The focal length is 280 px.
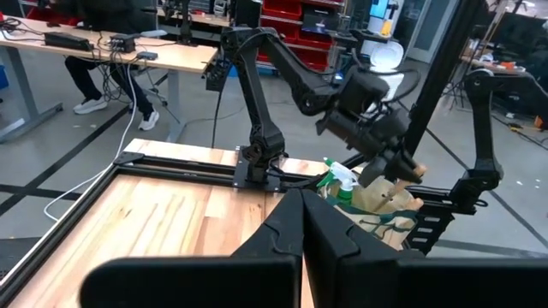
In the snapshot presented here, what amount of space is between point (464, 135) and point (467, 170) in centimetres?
354.8

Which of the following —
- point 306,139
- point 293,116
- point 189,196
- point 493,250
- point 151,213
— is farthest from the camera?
point 293,116

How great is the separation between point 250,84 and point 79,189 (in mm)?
1740

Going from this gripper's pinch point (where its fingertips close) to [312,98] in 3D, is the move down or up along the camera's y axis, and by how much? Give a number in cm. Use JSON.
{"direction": "up", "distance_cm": 13.0}

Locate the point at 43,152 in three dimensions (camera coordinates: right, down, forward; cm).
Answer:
(-176.4, -2.8, 207.4)

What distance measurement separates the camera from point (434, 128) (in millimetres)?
3720

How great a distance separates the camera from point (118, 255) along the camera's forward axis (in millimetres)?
521

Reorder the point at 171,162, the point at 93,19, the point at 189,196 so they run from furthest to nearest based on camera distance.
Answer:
the point at 93,19
the point at 171,162
the point at 189,196

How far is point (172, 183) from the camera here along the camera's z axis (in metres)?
0.72

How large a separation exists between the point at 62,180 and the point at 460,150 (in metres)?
3.92

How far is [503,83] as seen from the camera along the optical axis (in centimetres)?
69.4

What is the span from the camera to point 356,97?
0.49 meters

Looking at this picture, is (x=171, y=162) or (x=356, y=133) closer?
(x=356, y=133)

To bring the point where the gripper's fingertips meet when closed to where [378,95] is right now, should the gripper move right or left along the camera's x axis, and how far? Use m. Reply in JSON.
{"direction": "right", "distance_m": 0.167}

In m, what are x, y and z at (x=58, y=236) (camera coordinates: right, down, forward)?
(-0.413, 0.152, 0.520)

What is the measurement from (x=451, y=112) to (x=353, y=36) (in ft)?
7.12

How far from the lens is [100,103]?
2.78 metres

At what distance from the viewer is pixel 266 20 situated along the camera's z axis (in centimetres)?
408.9

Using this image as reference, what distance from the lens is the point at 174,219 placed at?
619 mm

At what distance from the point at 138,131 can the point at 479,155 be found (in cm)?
254.3

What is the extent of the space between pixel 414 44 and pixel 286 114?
3643 mm

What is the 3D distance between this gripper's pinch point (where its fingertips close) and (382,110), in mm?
435

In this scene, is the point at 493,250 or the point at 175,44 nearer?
the point at 493,250

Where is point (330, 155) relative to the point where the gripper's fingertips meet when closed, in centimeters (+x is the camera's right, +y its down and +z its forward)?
(52.2, -3.1, 260.1)

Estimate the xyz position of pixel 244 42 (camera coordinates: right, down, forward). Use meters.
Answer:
(-0.070, -0.252, 0.609)

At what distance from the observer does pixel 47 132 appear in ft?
7.57

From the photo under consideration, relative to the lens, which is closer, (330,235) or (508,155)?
(330,235)
